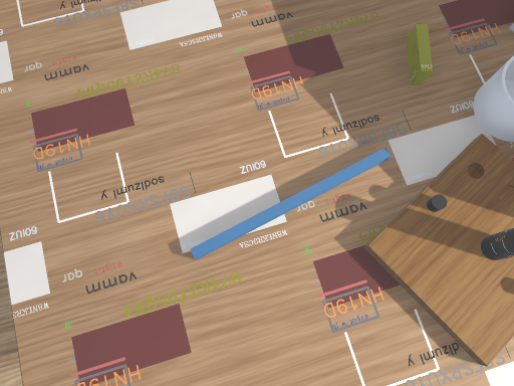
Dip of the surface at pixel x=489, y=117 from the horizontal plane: 90 degrees
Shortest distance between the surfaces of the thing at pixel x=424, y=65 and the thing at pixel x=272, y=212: 4.2 in
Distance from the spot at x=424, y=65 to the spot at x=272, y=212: 10.6 in
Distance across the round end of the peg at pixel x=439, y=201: 0.7 in
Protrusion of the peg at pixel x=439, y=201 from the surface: 0.6 in
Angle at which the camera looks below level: 75 degrees
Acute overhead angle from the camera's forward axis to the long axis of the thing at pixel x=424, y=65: 1 degree
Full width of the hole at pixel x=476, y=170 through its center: 0.8 in
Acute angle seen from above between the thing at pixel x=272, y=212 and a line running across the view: 28 degrees
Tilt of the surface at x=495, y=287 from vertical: 90 degrees
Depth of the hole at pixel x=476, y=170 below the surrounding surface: 0.5 in
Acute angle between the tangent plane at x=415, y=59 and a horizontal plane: 89 degrees
